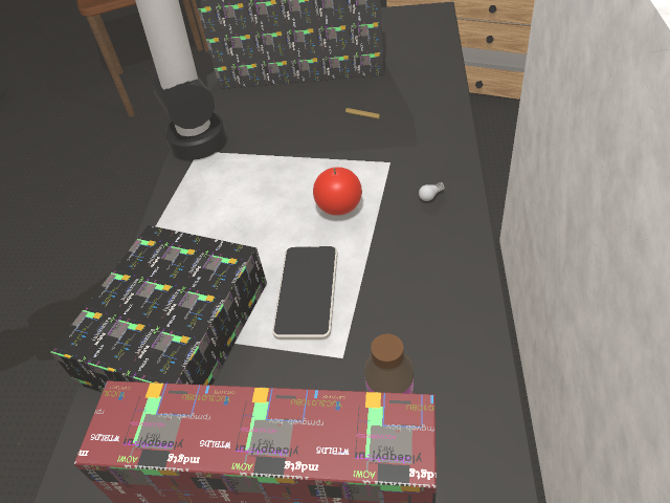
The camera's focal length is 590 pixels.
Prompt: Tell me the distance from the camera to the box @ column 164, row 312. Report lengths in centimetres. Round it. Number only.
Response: 67

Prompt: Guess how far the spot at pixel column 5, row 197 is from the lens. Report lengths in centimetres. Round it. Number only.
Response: 217

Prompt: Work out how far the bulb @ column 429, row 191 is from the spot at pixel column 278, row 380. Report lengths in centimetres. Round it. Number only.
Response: 34

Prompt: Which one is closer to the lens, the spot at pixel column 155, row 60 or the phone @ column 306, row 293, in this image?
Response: phone @ column 306, row 293

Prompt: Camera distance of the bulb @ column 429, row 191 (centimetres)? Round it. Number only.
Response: 83

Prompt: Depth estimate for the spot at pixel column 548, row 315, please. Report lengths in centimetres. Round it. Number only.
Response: 121

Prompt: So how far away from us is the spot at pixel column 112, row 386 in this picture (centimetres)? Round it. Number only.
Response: 37

